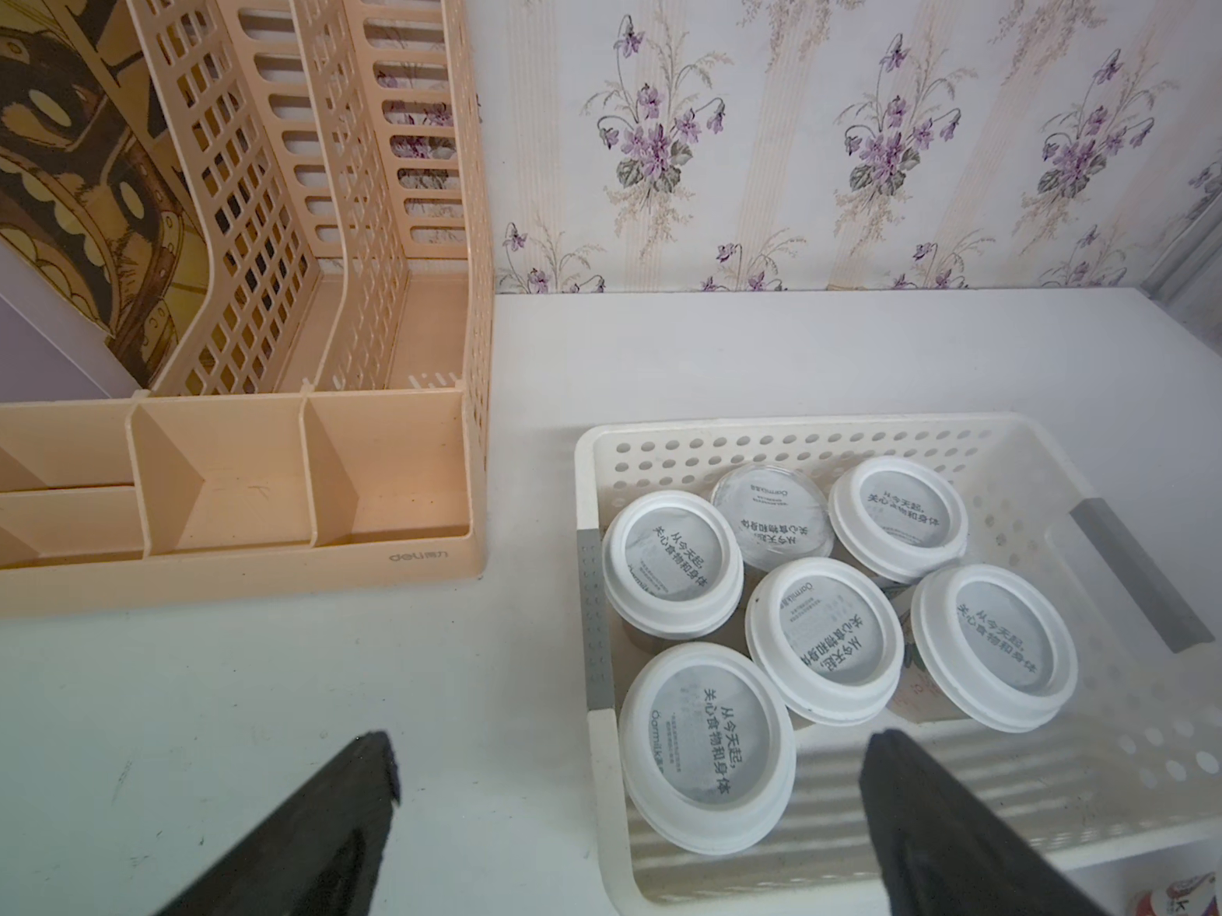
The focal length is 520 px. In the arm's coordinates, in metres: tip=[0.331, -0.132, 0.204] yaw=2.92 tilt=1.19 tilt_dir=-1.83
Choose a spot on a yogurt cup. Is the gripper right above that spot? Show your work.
Yogurt cup: at (706, 730)
Spot straight below the gripper: (602, 847)
Gap right in the image ≈ 0.042 m
Gap up in the image ≈ 0.039 m
Image right, in the arm's axes = (cos(yaw), sin(yaw)) = (cos(2.92), sin(2.92)) = (-0.976, 0.220)
Image up, in the arm's axes = (-sin(yaw), cos(yaw)) = (-0.220, -0.976)
Move = gap right × image right + gap up × image up = 0.042 × (-0.976, 0.220) + 0.039 × (-0.220, -0.976) = (-0.050, -0.029) m
Target = tip + move = (0.331, -0.132) + (-0.050, -0.029) = (0.281, -0.161) m
Length of the move = √((-0.050)² + (-0.029)²) = 0.058 m
Lined up (within 0.02 m)? 0.058 ≥ 0.02, so no
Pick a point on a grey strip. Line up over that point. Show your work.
Grey strip: at (1121, 552)
Spot straight below the gripper: (602, 847)
Gap right in the image ≈ 0.273 m
Gap up in the image ≈ 0.123 m
Image right, in the arm's axes = (cos(yaw), sin(yaw)) = (cos(2.92), sin(2.92)) = (-0.976, 0.220)
Image up, in the arm's axes = (-sin(yaw), cos(yaw)) = (-0.220, -0.976)
Move = gap right × image right + gap up × image up = 0.273 × (-0.976, 0.220) + 0.123 × (-0.220, -0.976) = (-0.294, -0.060) m
Target = tip + move = (0.331, -0.132) + (-0.294, -0.060) = (0.037, -0.192) m
Length of the move = √((-0.294)² + (-0.060)²) = 0.300 m
Lined up already (within 0.02 m)? 0.300 ≥ 0.02, so no
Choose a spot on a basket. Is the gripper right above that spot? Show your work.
Basket: at (1163, 763)
Spot straight below the gripper: (602, 847)
Gap right in the image ≈ 0.279 m
Gap up in the image ≈ 0.039 m
Image right, in the arm's axes = (cos(yaw), sin(yaw)) = (cos(2.92), sin(2.92)) = (-0.976, 0.220)
Image up, in the arm's axes = (-sin(yaw), cos(yaw)) = (-0.220, -0.976)
Move = gap right × image right + gap up × image up = 0.279 × (-0.976, 0.220) + 0.039 × (-0.220, -0.976) = (-0.281, 0.023) m
Target = tip + move = (0.331, -0.132) + (-0.281, 0.023) = (0.050, -0.109) m
Length of the move = √((-0.281)² + 0.023²) = 0.282 m
Lined up (within 0.02 m)? 0.282 ≥ 0.02, so no
